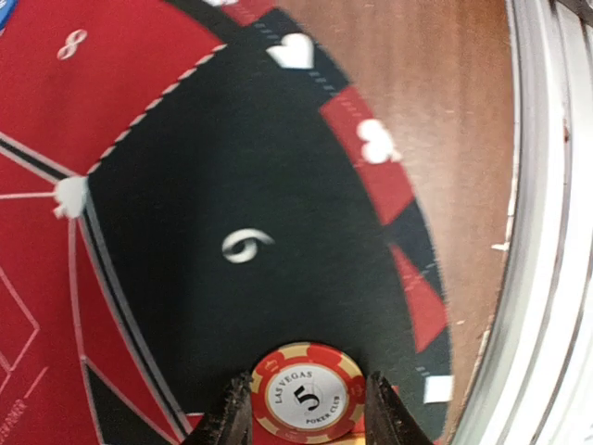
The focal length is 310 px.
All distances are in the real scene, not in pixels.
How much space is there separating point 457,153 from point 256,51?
0.263 feet

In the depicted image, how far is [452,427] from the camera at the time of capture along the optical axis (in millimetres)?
106

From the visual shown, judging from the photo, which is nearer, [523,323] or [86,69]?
[86,69]

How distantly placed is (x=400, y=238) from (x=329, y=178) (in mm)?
31

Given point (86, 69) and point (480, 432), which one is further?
point (480, 432)

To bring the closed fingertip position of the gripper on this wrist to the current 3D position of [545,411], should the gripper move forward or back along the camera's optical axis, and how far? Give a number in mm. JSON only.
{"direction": "forward", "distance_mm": 18}

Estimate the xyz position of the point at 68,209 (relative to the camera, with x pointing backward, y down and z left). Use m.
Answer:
(-0.089, -0.008, 0.085)

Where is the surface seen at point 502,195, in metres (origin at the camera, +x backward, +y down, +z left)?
(-0.105, -0.014, -0.077)

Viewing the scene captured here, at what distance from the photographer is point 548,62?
0.106 m

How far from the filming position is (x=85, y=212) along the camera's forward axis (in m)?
0.090

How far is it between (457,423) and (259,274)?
106 mm

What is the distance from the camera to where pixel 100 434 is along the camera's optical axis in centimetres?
9.1

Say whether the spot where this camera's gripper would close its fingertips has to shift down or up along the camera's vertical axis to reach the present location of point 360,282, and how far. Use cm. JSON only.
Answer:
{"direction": "up", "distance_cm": 3.6}

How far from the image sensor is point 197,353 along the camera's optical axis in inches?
3.71

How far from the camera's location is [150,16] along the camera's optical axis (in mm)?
89

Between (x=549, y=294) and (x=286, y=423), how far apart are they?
12.3 centimetres

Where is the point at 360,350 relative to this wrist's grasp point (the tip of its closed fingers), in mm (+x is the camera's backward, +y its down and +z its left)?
(-6, -12, -18)

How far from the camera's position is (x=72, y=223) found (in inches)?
3.51

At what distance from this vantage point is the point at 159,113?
9.1cm

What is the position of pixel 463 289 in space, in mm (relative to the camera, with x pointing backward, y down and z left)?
(-104, 22, -59)

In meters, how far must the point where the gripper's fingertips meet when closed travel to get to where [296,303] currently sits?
0.030

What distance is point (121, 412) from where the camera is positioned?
3.62 inches

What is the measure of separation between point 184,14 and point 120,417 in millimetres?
155

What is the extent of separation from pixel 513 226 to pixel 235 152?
4.28 inches
